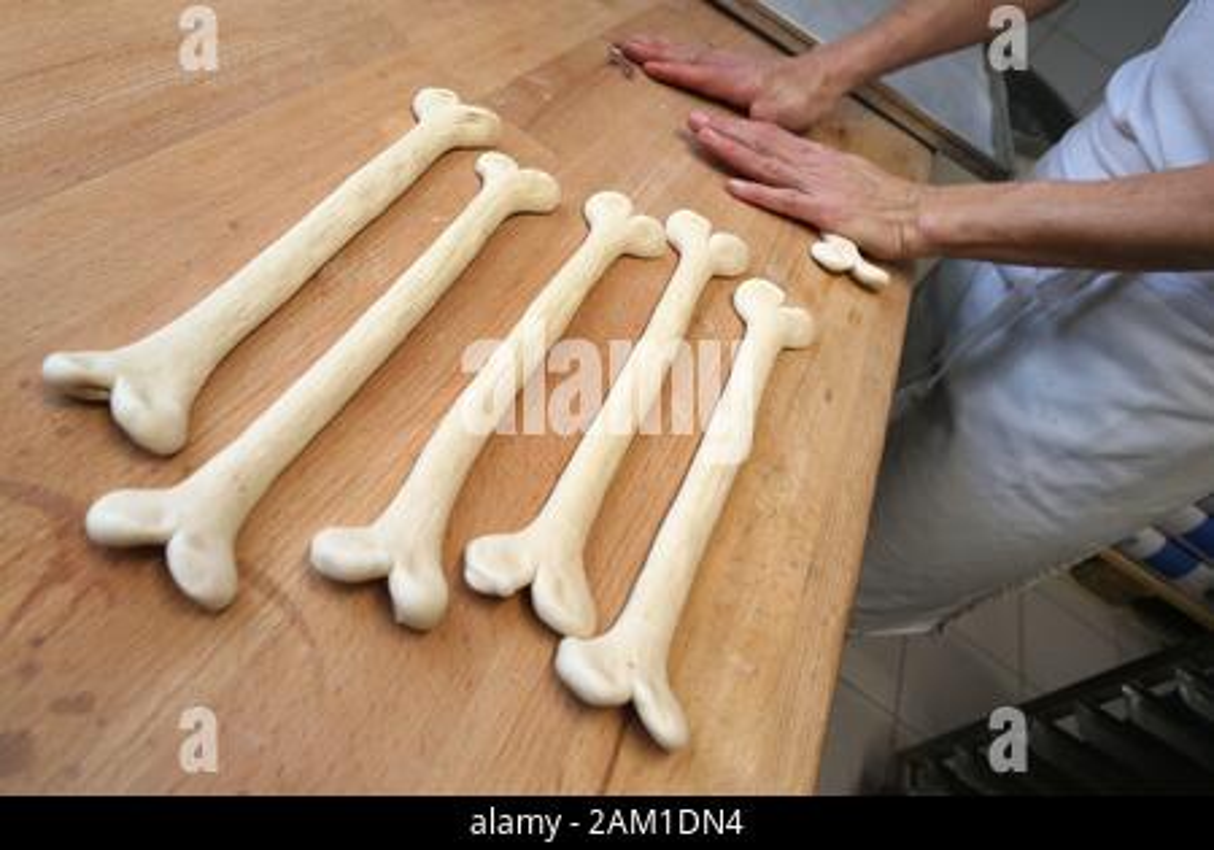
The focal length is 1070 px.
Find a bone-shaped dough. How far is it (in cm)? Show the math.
Pixel: (308, 403)
Edge pixels: (168, 565), (535, 171)
Span in the image = √((535 - 168)² + (565 - 171)²) = 538 px
Real span ≈ 36.0 cm
Depth = focal length · real span / span in the image = 1070 · 36.0 / 538 = 71.6 cm
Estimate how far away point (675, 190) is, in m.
1.07
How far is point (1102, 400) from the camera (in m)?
1.08
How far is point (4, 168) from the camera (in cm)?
78.9
